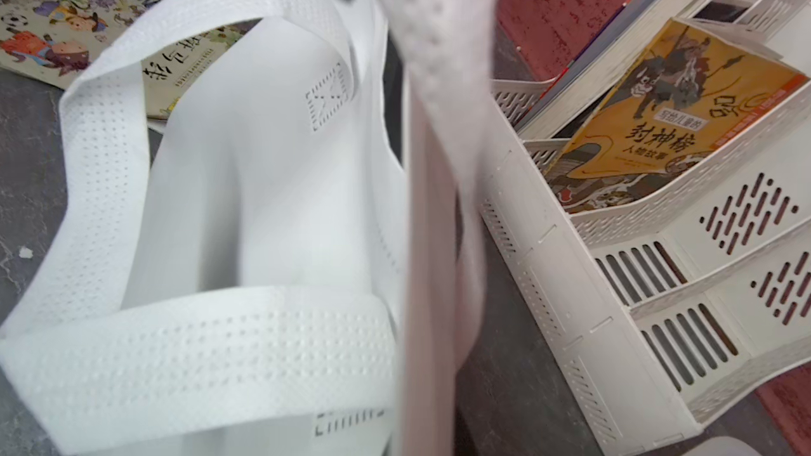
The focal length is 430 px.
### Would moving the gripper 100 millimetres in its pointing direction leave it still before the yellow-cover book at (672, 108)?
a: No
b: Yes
b

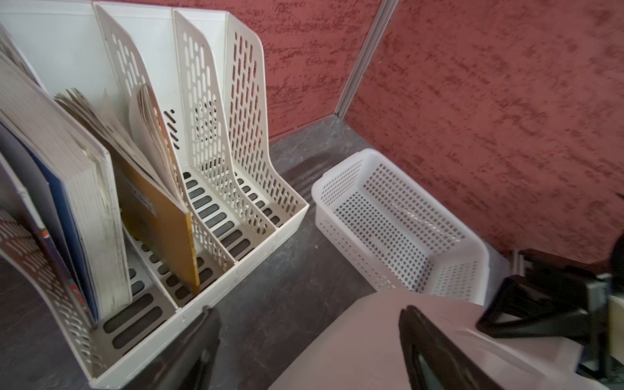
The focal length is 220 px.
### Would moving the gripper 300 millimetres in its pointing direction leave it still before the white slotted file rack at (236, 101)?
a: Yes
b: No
a

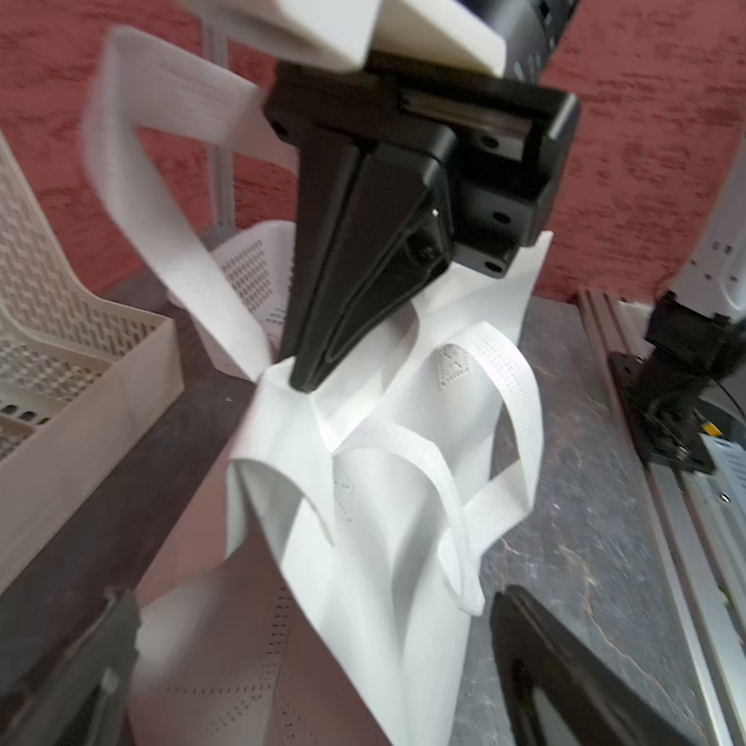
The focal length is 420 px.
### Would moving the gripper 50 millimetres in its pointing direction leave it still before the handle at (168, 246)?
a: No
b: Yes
b

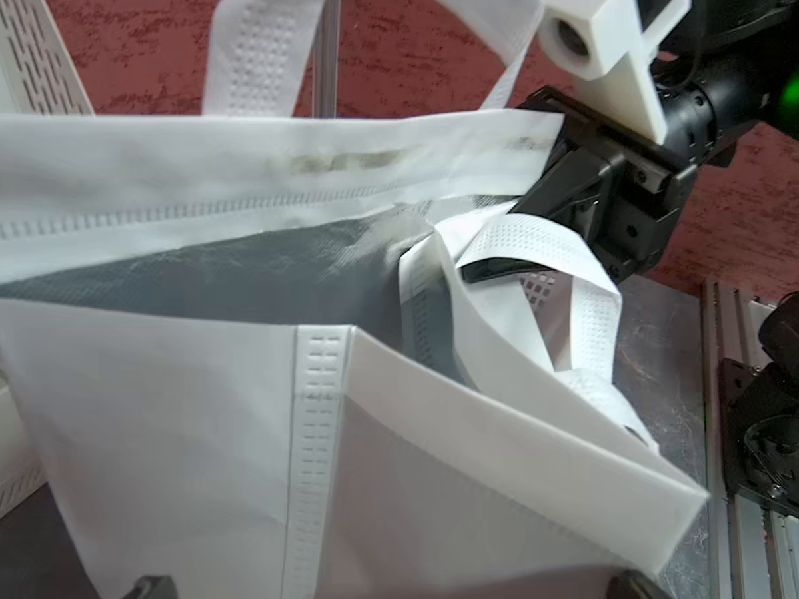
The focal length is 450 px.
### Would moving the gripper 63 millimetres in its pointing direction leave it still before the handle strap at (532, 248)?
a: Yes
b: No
a

